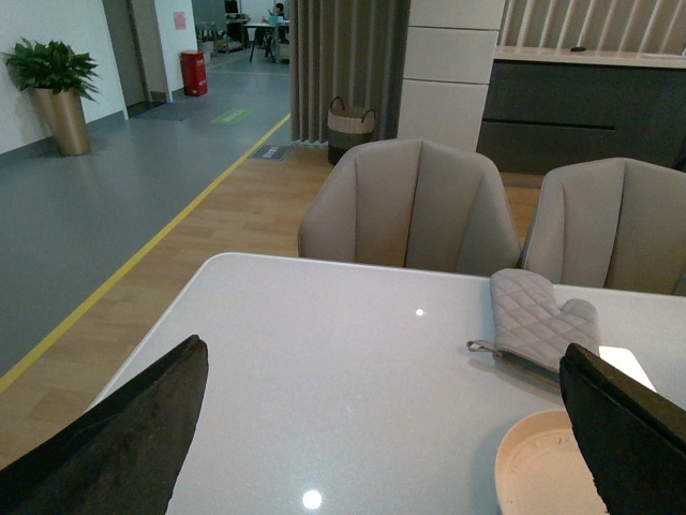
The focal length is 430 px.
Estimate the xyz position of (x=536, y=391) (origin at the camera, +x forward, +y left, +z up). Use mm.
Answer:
(541, -247, -162)

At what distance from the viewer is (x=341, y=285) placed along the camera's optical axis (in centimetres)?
77.2

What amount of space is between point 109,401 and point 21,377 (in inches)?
69.39

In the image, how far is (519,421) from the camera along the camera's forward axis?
0.458 m

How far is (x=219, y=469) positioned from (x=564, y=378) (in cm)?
42.9

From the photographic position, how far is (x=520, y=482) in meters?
0.427

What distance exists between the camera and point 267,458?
1.487ft

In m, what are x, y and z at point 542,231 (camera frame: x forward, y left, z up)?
(0.810, -0.381, 0.062)

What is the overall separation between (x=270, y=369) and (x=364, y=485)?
0.203 metres

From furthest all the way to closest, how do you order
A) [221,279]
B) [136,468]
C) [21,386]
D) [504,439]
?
[21,386], [221,279], [504,439], [136,468]

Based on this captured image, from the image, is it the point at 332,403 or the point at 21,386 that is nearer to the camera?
the point at 332,403

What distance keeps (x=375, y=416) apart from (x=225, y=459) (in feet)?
0.572

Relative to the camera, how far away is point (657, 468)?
0.237 feet

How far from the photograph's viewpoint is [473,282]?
785 millimetres

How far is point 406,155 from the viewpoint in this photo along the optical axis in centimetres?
85.5

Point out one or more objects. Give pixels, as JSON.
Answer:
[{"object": "potted plant", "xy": [51, 91]}]

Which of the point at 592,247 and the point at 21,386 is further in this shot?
the point at 21,386

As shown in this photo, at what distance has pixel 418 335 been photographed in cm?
64.0
